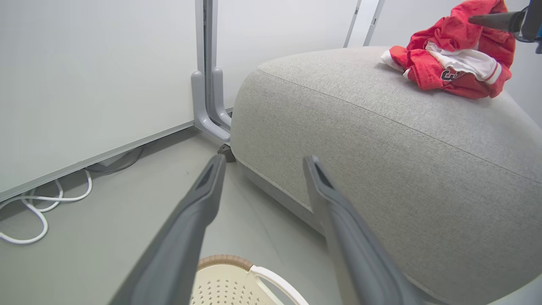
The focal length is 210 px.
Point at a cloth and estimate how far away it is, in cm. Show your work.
Location: (456, 57)
Endpoints: (437, 22), (485, 96)
Size in the image = √((485 - 437)² + (96 - 22)²) = 88 px
Physical size ≈ 14.6 cm
Distance from the camera = focal length · physical size / size in the image = 210 · 14.6 / 88 = 34.8 cm
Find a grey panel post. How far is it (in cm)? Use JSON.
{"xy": [204, 123], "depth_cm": 70.4}
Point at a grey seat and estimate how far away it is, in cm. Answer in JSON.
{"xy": [430, 153], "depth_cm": 25.8}
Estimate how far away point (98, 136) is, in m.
0.492
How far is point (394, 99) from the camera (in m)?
0.306
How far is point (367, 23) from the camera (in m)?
1.280
